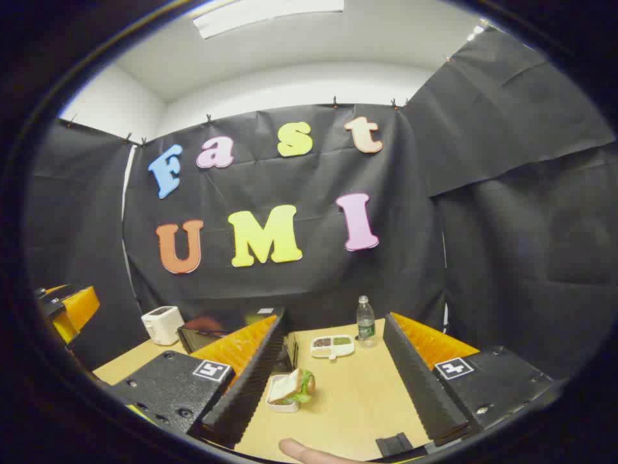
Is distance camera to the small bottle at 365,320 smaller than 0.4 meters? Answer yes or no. No.
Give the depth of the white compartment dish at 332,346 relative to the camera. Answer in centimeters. 66.2 centimeters.
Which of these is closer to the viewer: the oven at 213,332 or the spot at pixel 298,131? The oven at 213,332.
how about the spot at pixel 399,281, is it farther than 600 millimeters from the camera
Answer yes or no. Yes.
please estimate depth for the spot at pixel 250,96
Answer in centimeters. 112.2 centimeters.
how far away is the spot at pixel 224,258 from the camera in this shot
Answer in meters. 0.993 meters.
